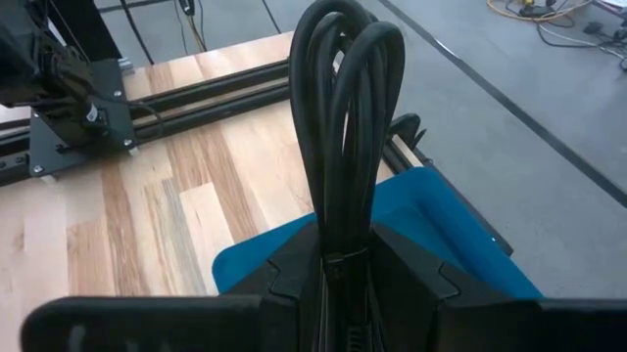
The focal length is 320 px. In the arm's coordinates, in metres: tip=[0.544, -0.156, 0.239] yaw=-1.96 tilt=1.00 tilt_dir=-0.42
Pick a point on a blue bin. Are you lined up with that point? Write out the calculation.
Blue bin: pixel (451, 235)
Spot straight below the gripper: (344, 232)
Error right in the picture ≈ 0.157 m
Error up in the picture ≈ 0.115 m
Picture right, in the arm's axes = (cos(yaw), sin(yaw)) = (cos(-1.96), sin(-1.96)) = (-0.379, -0.925)
Picture up, in the arm's axes = (-sin(yaw), cos(yaw)) = (0.925, -0.379)
Move = error right × picture right + error up × picture up = 0.157 × (-0.379, -0.925) + 0.115 × (0.925, -0.379) = (0.047, -0.189) m
New position = tip + move = (0.544, -0.156) + (0.047, -0.189) = (0.591, -0.345) m
Length of the move = √(0.047² + (-0.189)²) = 0.195 m
Lined up (within 0.02 m)? 0.195 ≥ 0.02, so no
